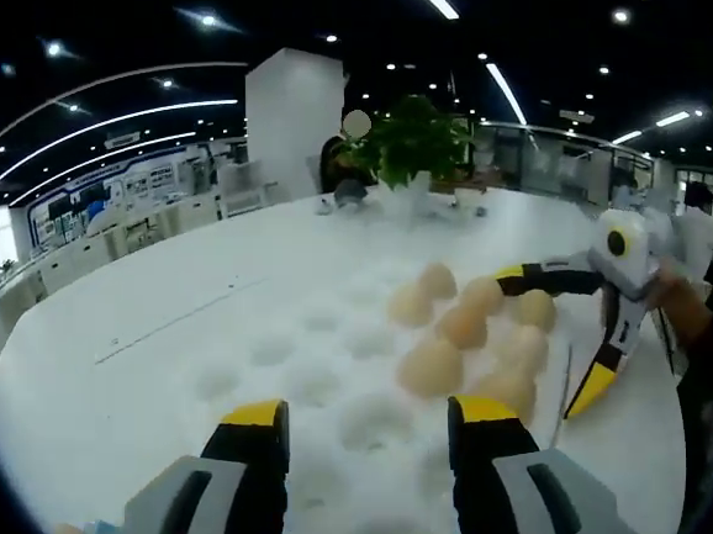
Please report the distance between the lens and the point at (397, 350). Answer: 6.9 inches
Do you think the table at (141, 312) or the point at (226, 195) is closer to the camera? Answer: the table at (141, 312)
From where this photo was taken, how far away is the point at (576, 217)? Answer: 31.4 inches
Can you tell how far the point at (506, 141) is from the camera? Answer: 175.5 inches
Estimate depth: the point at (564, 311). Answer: 7.7 inches
